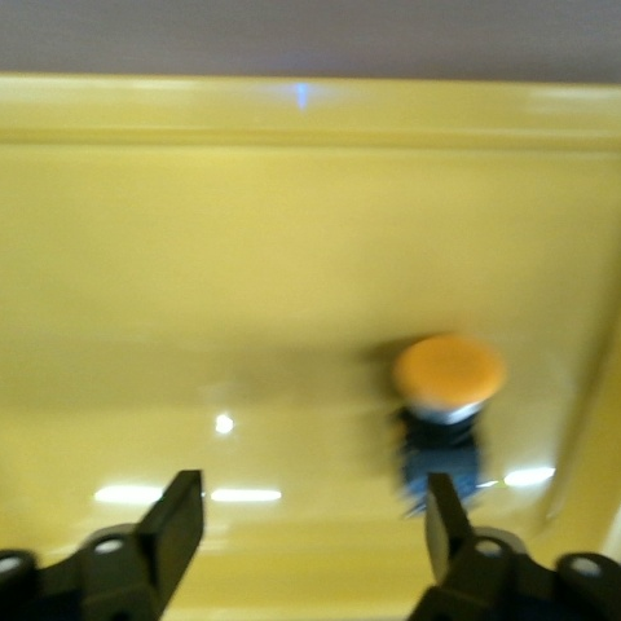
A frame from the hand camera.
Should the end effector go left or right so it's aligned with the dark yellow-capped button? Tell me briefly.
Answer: Should be right.
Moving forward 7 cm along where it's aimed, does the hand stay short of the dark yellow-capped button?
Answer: no
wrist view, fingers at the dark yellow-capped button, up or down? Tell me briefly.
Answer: Up in the wrist-cam view.
